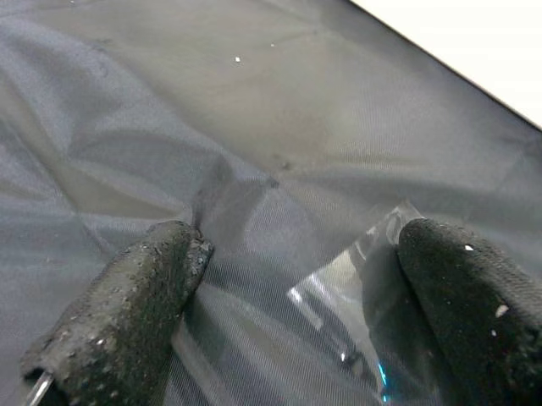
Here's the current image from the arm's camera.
I'd like to know how much farther the spot at [351, 203] is than the spot at [471, 342] from where the camera is.
[A] 26 mm
[B] 9 mm
[C] 46 mm
[D] 15 mm
Answer:
C
Could you estimate how far the spot at [451, 80] is from the camera?
[A] 88 mm
[B] 183 mm
[C] 379 mm
Answer:
B
For my depth test, please say which of the spot at [317, 167] and the spot at [369, 361] is the farther object.
[A] the spot at [317, 167]
[B] the spot at [369, 361]
Answer:
A
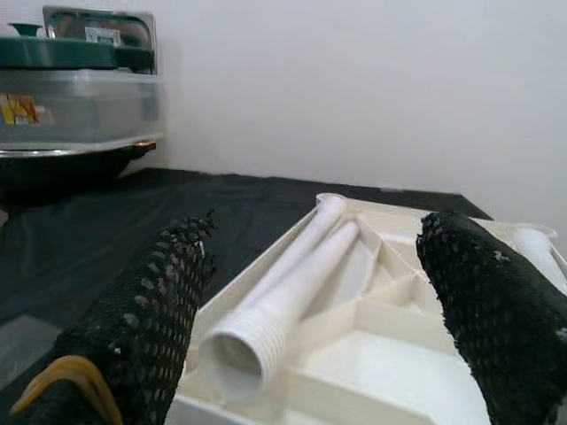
Could you estimate how far the spot at [559, 295] is from the camera?
[A] 33 mm
[B] 9 mm
[C] 17 mm
[D] 62 mm
Answer:
D
For my depth test, please say which of the spot at [353, 264] and the spot at [421, 238] is the farther object.
[A] the spot at [421, 238]
[B] the spot at [353, 264]
Answer:
B
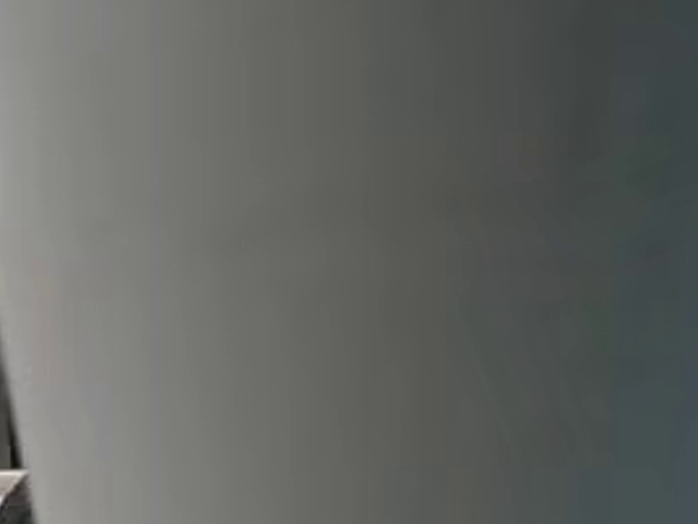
Could you estimate how far the spot at [543, 315] is from the camera?
[A] 46 mm
[B] 23 mm
[C] 11 mm
Answer:
A
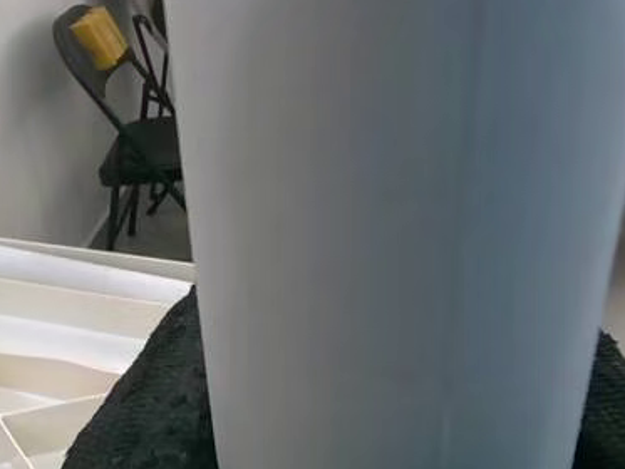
Could you estimate how far the spot at [376, 118] is from the camera?
[A] 61 mm
[B] 99 mm
Answer:
A
